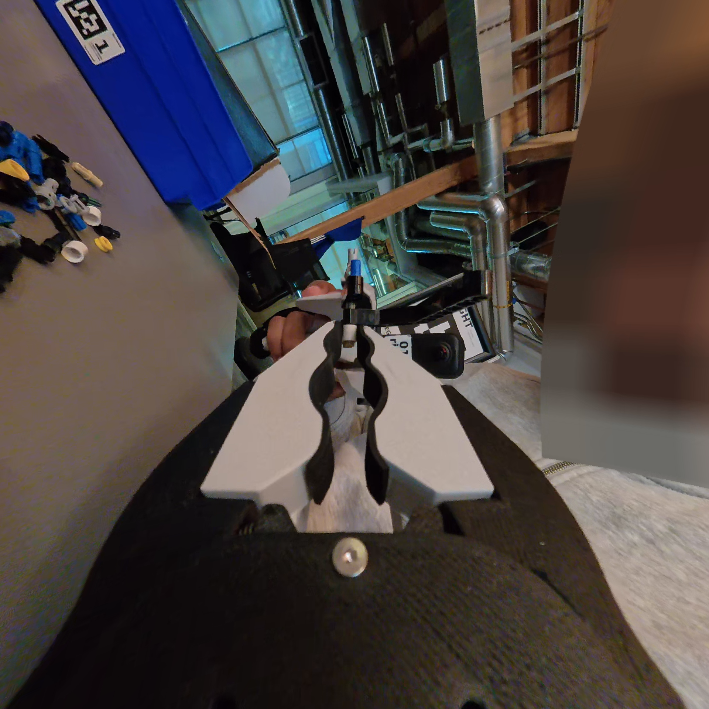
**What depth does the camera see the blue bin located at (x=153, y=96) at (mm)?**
Roughly 278 millimetres.

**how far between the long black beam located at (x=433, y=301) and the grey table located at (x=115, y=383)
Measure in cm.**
Roughly 15.7 centimetres.

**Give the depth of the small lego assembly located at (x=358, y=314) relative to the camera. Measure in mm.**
Around 151 millimetres.

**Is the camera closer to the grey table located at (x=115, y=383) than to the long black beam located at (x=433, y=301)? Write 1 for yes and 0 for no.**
1

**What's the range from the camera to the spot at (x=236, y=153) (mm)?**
Roughly 310 millimetres from the viewpoint.

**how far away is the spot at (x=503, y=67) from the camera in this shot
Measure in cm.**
212.4 centimetres, roughly.

